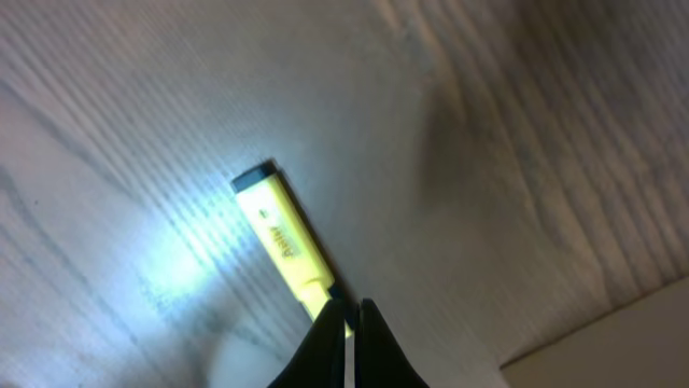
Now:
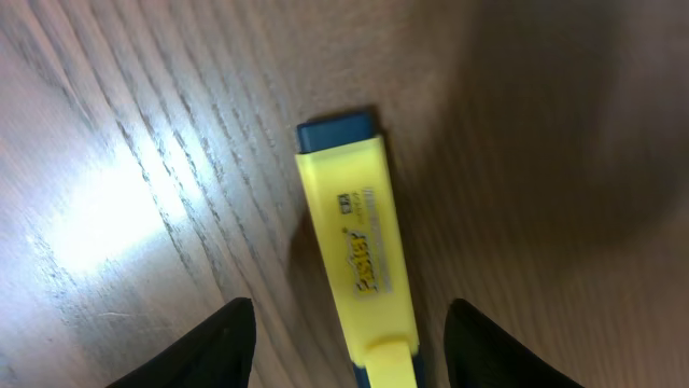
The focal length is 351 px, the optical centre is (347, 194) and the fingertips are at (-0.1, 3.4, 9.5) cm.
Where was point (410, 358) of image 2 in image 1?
[326, 290]
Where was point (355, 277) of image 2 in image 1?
[280, 250]
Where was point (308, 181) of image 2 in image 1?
[242, 207]
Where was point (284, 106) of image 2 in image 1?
[227, 171]
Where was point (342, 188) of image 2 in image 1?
[259, 205]
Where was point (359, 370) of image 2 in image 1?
[301, 303]
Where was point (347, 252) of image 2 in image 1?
[272, 238]
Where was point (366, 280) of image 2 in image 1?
[286, 250]
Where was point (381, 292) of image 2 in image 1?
[296, 255]
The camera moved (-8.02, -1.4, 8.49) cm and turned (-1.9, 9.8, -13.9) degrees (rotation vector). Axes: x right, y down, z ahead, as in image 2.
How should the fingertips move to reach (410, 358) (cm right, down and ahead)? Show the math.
Match in image 1: (326, 290)
Lens distortion: small
Without the rotation = (326, 290) rotated by (1.9, -9.8, 13.9) degrees = (244, 265)
Disparity in x = 244 − 410 = -166 px
Pixels from centre = 244 − 347 = -103 px
Depth = (focal length × move right − pixels from centre × move ahead) / disparity = (351 × (-8.02) − (-103) × 8.49) / (-166) = (-2815.02 − (-874.47)) / (-166) = -1940.55 / (-166) = 11.7 cm
Right of the camera = (x − centre x) × depth / focal length = (410 − 347) × 11.7 / 351 = 2.1 cm
Down from the camera = (y − centre y) × depth / focal length = (358 − 194) × 11.7 / 351 = 5.5 cm
From the fingertips = (right, down, depth) − fingertips = (2.1, 5.5, 11.7) − (-0.1, 3.4, 9.5) = (2.2, 2.1, 2.2) cm
If I closed now, would that point be between the fingertips? no
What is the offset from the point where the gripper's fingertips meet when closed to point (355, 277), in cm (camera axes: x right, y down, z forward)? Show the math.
Match in image 1: (280, 250)
Lens distortion: small
Without the rotation = (280, 250) rotated by (1.9, -9.8, 13.9) degrees = (205, 215)
Disparity in x = 205 − 355 = -150 px
Pixels from centre = 205 − 347 = -142 px
Depth = (focal length × move right − pixels from centre × move ahead) / disparity = (351 × (-8.02) − (-142) × 8.49) / (-150) = (-2815.02 − (-1205.58)) / (-150) = -1609.44 / (-150) = 10.7 cm
Right of the camera = (x − centre x) × depth / focal length = (355 − 347) × 10.7 / 351 = 0.2 cm
Down from the camera = (y − centre y) × depth / focal length = (277 − 194) × 10.7 / 351 = 2.5 cm
From the fingertips = (right, down, depth) − fingertips = (0.2, 2.5, 10.7) − (-0.1, 3.4, 9.5) = (0.3, -0.9, 1.2) cm
If I closed now, would that point be between the fingertips? maybe
